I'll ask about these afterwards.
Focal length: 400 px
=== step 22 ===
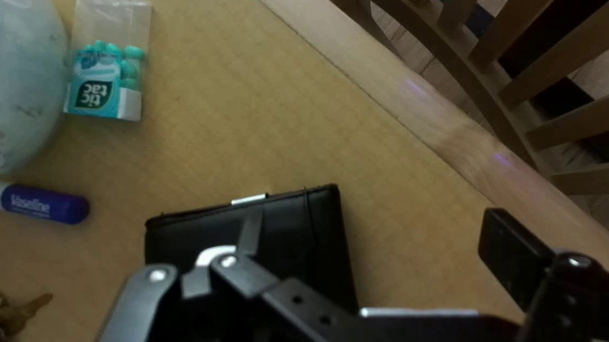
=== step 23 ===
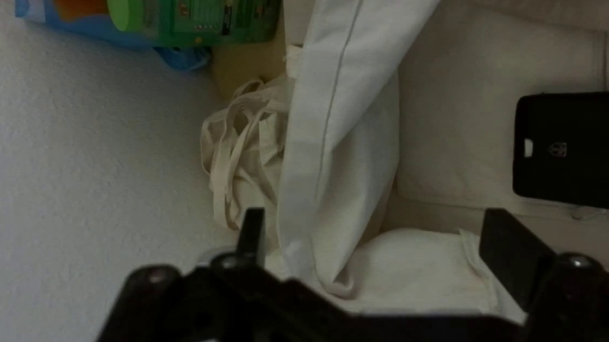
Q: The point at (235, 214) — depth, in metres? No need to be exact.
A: Approx. 0.51 meters.
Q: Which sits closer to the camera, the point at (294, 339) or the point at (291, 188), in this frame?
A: The point at (294, 339).
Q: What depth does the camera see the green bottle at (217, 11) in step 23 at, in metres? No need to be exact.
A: Approx. 0.45 meters.
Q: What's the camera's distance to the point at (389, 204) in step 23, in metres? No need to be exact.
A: Approx. 0.44 meters.
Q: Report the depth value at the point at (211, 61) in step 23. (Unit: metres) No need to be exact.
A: Approx. 0.67 meters.
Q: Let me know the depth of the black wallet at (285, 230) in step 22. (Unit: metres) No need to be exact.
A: Approx. 0.19 meters.
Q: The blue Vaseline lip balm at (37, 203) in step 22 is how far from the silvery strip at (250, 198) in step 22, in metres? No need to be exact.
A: Approx. 0.13 meters.
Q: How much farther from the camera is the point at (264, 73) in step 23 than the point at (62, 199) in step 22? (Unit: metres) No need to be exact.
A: 0.34 meters.
